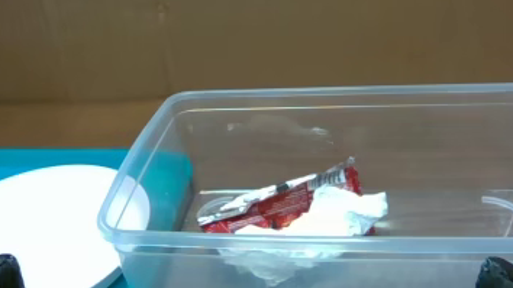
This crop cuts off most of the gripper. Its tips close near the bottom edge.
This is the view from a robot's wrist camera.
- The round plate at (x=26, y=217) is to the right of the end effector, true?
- Nope
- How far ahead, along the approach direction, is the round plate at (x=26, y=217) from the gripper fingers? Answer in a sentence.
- Along the tool axis, the round plate at (x=26, y=217) sits beyond the tool tip by 10.3in.
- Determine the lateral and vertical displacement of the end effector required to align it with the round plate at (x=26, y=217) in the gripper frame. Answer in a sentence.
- The alignment correction needed for the round plate at (x=26, y=217) in the gripper's frame is 7.7in left and 7.4in down.
